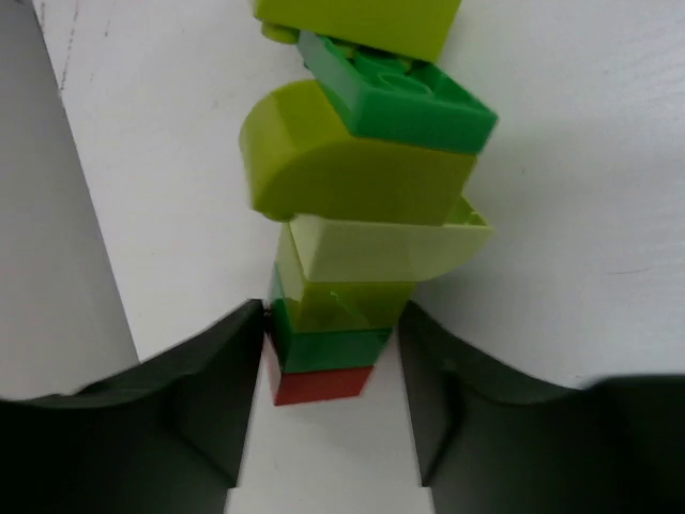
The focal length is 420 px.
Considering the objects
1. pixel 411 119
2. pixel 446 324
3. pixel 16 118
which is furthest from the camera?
pixel 16 118

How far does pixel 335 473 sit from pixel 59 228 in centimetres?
27.3

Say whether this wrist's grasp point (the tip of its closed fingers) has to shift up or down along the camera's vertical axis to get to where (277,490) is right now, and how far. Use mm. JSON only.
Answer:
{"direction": "down", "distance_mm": 102}

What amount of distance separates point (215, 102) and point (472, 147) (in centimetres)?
13.3

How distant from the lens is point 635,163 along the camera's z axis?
10.5 cm

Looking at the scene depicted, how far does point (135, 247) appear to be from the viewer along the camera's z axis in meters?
0.24

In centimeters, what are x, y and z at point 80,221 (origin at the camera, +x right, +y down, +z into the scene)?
(-20.8, -3.3, 32.6)

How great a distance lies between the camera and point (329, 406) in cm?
18.3

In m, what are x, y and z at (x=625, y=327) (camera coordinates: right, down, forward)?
(0.077, 0.018, 0.114)

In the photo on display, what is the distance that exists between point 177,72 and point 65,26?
0.10 m

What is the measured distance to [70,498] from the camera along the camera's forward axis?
46 millimetres

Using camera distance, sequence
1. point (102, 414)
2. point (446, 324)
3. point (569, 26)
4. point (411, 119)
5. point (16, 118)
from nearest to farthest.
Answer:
1. point (102, 414)
2. point (411, 119)
3. point (569, 26)
4. point (446, 324)
5. point (16, 118)

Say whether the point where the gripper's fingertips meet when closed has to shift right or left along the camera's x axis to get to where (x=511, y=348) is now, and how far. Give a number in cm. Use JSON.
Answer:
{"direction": "right", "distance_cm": 5.9}

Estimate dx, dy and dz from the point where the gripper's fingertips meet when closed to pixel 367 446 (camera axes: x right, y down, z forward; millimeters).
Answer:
(15, 61, 26)

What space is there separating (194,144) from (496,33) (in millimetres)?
135

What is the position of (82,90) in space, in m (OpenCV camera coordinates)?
(-0.146, -0.096, 0.230)

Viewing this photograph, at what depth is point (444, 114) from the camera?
75 millimetres

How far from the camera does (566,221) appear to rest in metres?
0.12

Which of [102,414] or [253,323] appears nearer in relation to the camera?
[102,414]

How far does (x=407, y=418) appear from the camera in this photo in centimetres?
10.2

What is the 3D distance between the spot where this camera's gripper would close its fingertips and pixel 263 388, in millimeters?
78

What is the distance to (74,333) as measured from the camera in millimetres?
313

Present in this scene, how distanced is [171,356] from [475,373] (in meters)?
0.07

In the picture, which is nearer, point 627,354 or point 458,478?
point 458,478

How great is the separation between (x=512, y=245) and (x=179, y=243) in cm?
16.1

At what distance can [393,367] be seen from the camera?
159mm
